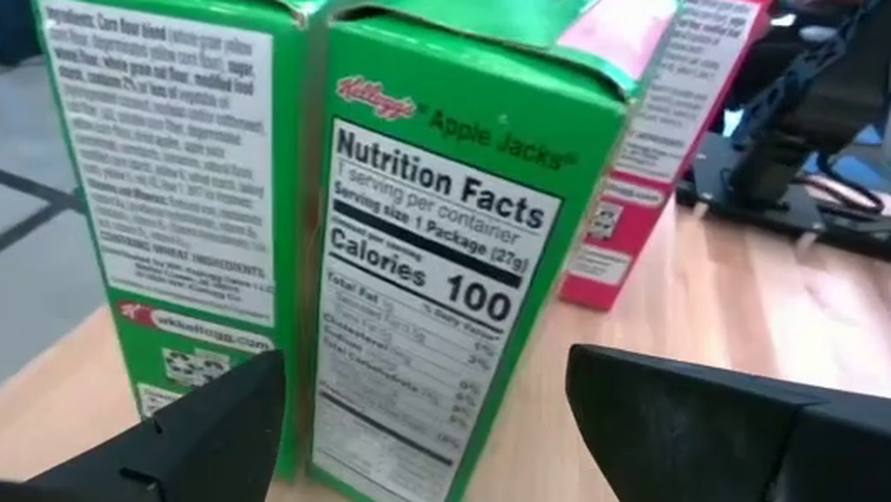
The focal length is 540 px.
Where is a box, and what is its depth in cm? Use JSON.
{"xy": [482, 96], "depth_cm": 6.8}
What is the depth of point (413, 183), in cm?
7.9
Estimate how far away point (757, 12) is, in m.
0.146
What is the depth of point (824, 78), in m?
0.489
